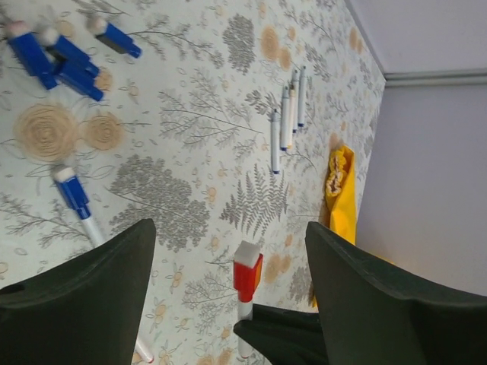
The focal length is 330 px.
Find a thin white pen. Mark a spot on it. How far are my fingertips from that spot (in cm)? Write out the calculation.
Where the fingertips would meet: pixel (232, 227), depth ≈ 14.9 cm
Thin white pen: pixel (274, 114), depth ≈ 43.1 cm
Ahead = object depth - fingertip depth = 43.1 - 14.9 = 28.2 cm
Right of the fingertips ≈ 5.1 cm
Down from the fingertips ≈ -11.3 cm
Total distance = √(ahead² + right² + down²) = √(28.2² + 5.1² + (-11.3)²) = 30.8 cm
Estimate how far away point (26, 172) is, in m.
0.214
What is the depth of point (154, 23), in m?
0.273
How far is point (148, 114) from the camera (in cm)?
28.2
